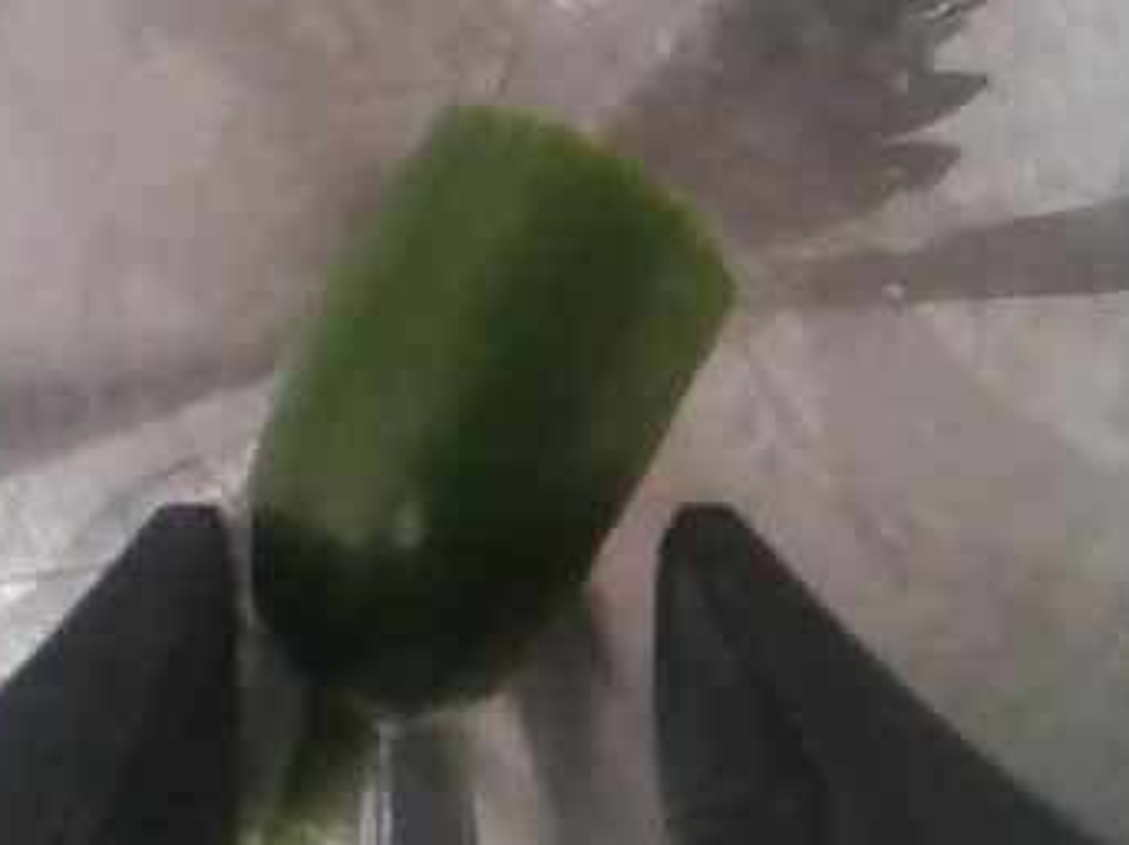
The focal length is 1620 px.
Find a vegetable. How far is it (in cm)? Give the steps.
Position in the image: (483, 401)
Endpoints: (313, 687), (614, 155)
Size in pixels = √((614 - 313)² + (687 - 155)²) = 611 px
True size ≈ 4.4 cm
Depth = focal length · true size / size in pixels = 1620 · 4.4 / 611 = 11.7 cm
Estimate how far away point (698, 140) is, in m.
0.149
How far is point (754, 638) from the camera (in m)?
0.094
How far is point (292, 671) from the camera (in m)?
0.120
